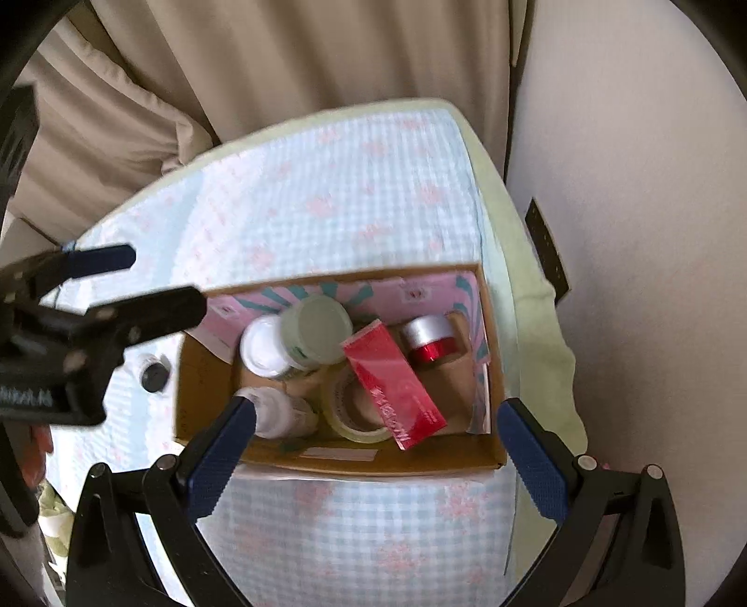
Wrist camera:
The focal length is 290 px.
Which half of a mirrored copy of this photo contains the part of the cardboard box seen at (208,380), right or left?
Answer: right
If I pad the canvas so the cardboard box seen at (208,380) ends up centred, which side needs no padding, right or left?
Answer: right
